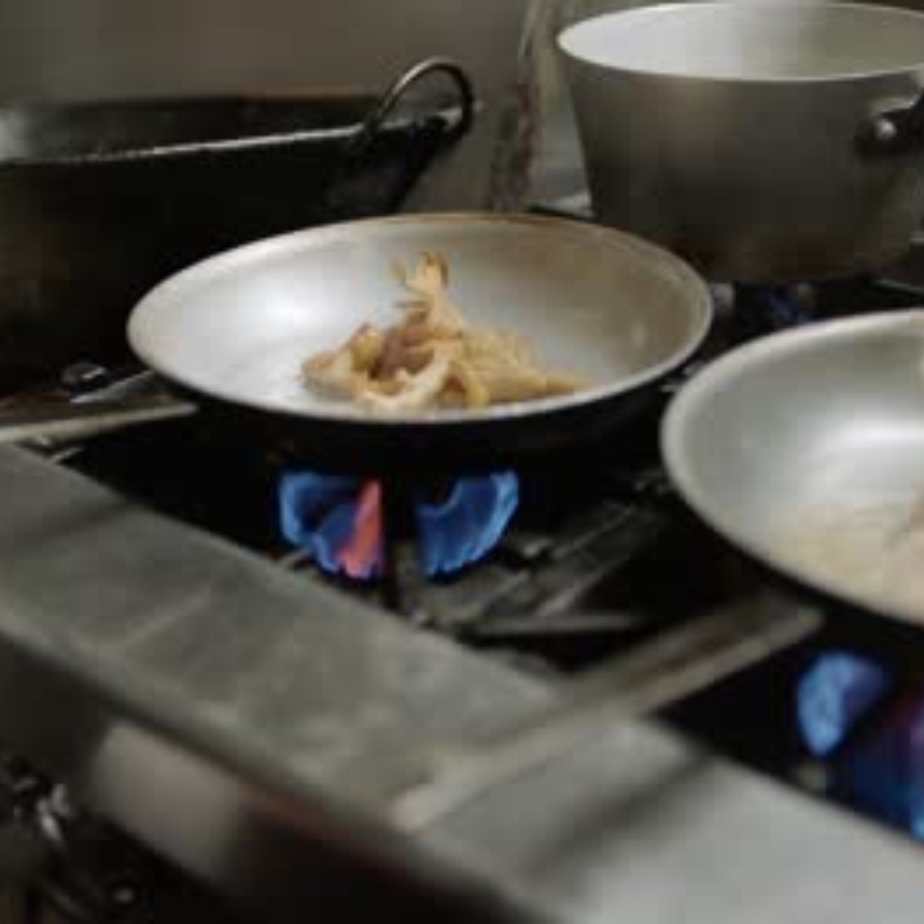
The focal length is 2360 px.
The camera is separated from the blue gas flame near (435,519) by 96.8 centimeters.
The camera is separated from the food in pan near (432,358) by 103.6 centimeters.
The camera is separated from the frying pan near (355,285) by 115.5 centimeters.
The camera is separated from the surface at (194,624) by 89.1 centimeters.
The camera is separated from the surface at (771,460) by 98.9 centimeters.
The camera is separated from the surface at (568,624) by 89.7 centimeters.
